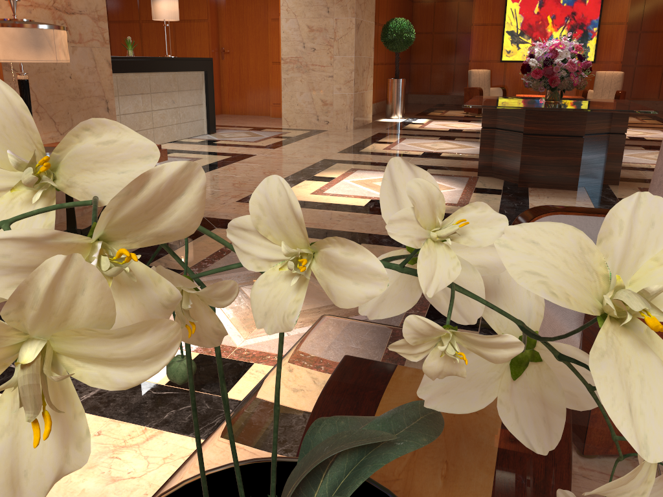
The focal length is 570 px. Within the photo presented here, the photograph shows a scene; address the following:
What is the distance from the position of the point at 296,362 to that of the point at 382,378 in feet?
0.63

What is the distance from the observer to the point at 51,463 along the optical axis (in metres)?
0.27

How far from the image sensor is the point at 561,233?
0.31m

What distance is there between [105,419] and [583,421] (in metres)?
1.46

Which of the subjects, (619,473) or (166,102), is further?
(166,102)

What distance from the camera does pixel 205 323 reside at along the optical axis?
37cm

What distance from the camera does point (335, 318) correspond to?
146cm

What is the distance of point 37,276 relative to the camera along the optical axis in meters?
0.23

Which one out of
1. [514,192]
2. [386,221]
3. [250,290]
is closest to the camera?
[386,221]

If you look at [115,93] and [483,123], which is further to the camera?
[115,93]

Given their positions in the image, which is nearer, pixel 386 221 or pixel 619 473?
pixel 386 221

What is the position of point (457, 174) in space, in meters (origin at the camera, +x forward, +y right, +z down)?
(5.95, 1.31, -0.53)

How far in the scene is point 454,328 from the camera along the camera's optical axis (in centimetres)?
35

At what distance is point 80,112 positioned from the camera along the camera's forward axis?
4.14 meters

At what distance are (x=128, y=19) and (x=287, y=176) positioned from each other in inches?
323

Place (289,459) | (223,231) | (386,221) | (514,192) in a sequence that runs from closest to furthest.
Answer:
(386,221)
(289,459)
(223,231)
(514,192)

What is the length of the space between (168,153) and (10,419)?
23.6 ft

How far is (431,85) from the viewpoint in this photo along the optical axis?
15.8 metres

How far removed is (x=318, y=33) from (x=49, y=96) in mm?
6334

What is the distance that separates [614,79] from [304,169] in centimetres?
890

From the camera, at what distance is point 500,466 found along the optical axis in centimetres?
93

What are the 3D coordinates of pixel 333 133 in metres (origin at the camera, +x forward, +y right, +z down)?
(9.19, 0.04, -1.47)

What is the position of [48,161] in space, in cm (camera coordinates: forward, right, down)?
(38, -19, -4)
